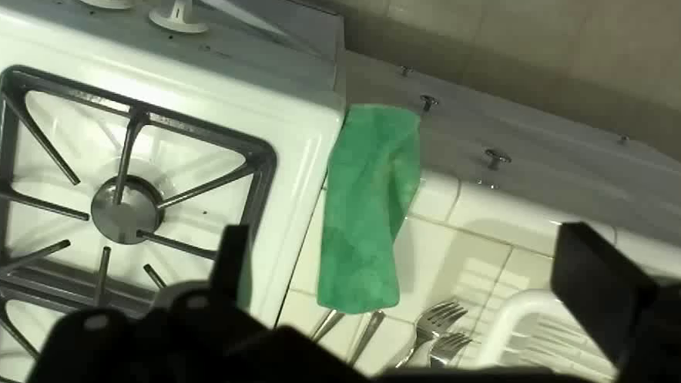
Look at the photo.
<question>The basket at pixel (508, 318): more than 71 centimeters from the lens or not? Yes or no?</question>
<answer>No.</answer>
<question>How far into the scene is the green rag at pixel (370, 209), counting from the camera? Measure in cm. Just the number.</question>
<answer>50.9</answer>
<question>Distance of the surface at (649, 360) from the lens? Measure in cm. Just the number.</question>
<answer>9.4</answer>
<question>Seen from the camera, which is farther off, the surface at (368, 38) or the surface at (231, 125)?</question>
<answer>surface at (368, 38)</answer>
